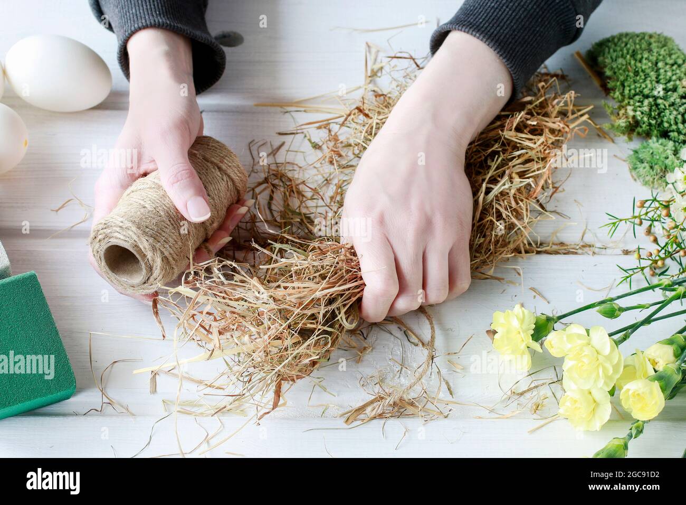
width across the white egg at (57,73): 4.4 cm
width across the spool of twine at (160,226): 4.7 cm
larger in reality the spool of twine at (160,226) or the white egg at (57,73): The spool of twine
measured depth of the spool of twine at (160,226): 39.4 cm
